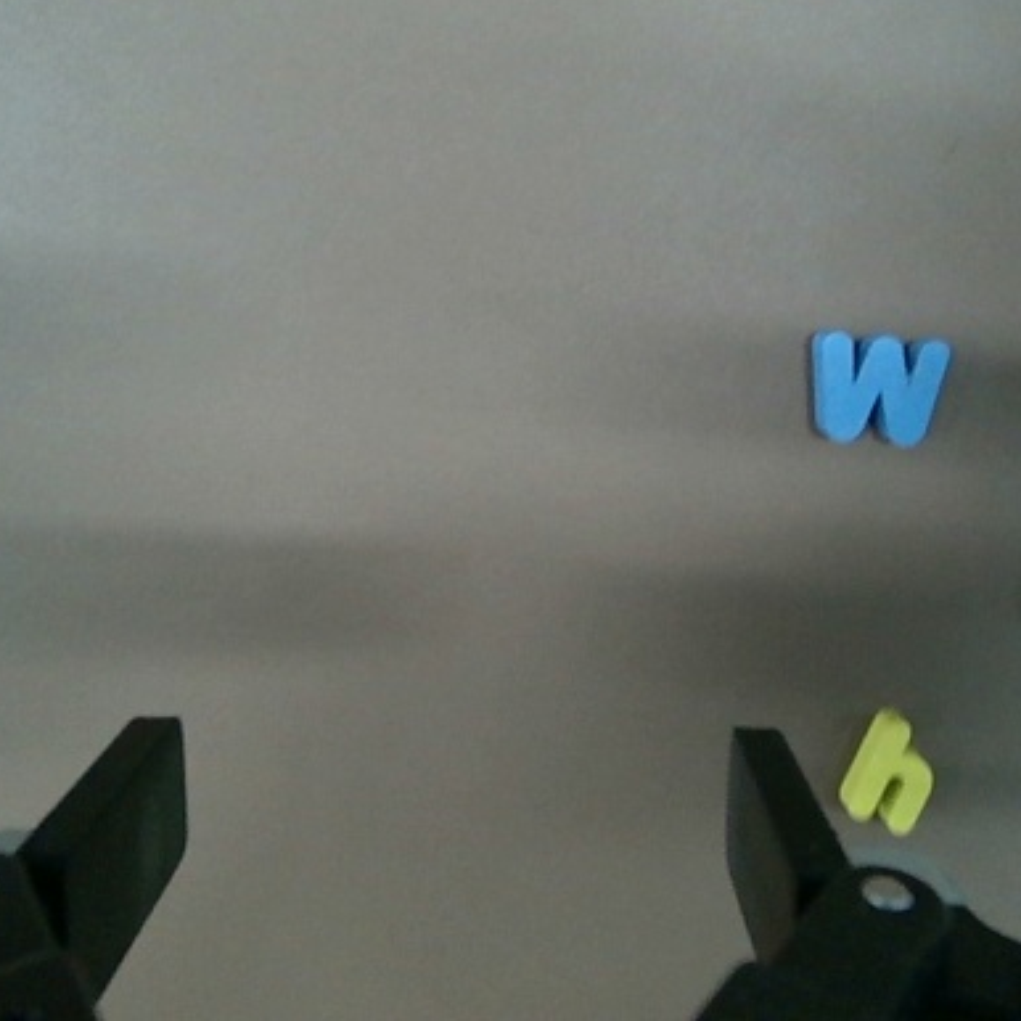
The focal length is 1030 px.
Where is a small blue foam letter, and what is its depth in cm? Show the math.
Position in the image: (887, 384)
Opposite edges: (813, 384), (934, 397)
Apparent span = sqrt((934 - 813)^2 + (397 - 384)^2) = 122 px
Physical span: about 3.7 cm
Depth = focal length * physical span / apparent span = 1030 * 3.7 / 122 = 31.2 cm
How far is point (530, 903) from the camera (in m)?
0.319
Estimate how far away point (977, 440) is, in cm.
31.1
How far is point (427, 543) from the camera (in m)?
0.299
